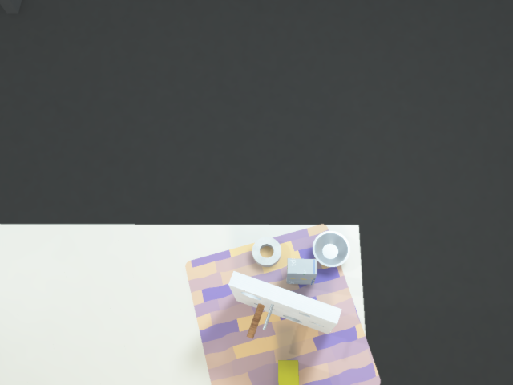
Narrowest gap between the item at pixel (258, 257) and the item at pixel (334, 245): 3 inches
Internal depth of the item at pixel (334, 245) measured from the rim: 1 inch
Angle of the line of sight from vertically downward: 22°
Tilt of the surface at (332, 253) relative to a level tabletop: 1°
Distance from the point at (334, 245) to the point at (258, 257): 7 inches
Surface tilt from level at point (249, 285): 0°
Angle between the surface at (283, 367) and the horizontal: 0°
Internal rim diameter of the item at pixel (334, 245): 3 inches
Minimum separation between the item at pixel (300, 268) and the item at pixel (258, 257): 1 inch
